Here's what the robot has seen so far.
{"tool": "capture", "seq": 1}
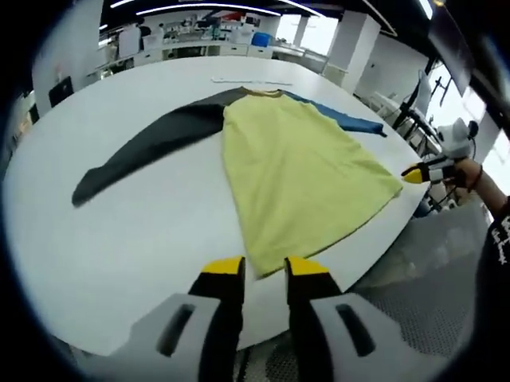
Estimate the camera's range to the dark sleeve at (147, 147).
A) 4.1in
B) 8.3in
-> B
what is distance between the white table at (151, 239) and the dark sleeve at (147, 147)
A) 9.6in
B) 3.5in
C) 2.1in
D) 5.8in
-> D
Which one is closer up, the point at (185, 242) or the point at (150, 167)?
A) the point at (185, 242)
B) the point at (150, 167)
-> A
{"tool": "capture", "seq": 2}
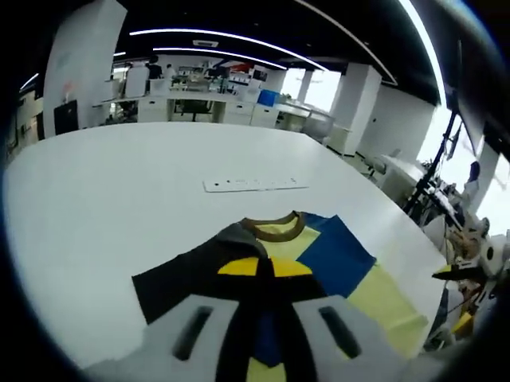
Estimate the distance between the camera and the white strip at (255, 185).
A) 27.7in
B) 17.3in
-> B
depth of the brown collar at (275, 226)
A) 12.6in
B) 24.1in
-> A
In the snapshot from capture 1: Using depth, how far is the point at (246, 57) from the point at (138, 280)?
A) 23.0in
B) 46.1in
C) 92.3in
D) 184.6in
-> B
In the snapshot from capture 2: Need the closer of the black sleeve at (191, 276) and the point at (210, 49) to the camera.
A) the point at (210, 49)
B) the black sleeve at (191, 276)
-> B
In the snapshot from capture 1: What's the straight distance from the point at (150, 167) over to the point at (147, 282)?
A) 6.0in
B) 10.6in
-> A
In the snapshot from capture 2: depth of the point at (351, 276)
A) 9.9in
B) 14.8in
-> A
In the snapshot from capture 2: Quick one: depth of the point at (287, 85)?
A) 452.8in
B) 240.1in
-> B
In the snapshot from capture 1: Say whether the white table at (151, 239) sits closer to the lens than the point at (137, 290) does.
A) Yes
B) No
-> B
